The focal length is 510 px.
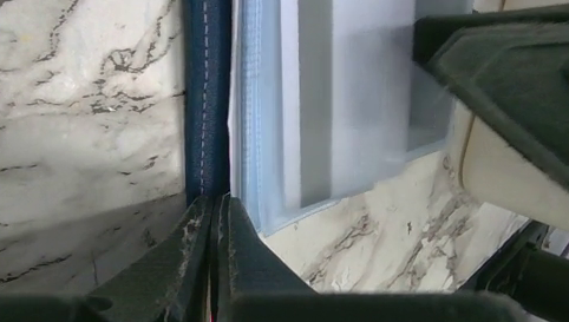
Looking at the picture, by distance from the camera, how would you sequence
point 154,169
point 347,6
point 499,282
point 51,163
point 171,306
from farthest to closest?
point 499,282 → point 347,6 → point 154,169 → point 51,163 → point 171,306

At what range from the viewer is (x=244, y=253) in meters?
0.098

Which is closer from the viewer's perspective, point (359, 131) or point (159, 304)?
point (159, 304)

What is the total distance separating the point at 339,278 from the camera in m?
0.242

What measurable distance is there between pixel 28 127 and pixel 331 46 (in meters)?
0.094

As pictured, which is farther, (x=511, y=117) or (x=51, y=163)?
(x=511, y=117)

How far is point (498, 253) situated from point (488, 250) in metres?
0.042

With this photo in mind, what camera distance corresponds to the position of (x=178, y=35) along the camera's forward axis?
0.423 feet

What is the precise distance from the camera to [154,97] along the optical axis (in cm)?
12.8

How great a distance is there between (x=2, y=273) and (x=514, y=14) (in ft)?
0.564

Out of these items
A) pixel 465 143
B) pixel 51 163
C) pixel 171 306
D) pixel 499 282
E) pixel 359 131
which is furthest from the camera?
pixel 499 282

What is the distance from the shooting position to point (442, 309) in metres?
0.035

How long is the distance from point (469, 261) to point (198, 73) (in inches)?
13.14

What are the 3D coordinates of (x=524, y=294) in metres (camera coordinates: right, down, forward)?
(0.222, 0.124, 0.498)

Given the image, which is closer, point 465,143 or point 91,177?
point 91,177

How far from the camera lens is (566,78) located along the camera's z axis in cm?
14.9

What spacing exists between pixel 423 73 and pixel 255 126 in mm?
91

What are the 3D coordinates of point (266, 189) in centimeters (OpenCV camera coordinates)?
(-0.6, 0.9, 15.9)

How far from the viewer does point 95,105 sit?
0.116m

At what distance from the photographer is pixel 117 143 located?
12.4cm

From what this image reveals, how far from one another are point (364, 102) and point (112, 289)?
0.124m

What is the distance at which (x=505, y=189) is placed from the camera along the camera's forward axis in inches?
12.26

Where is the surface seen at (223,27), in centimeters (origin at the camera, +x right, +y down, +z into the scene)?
(-1.6, -3.6, 13.4)
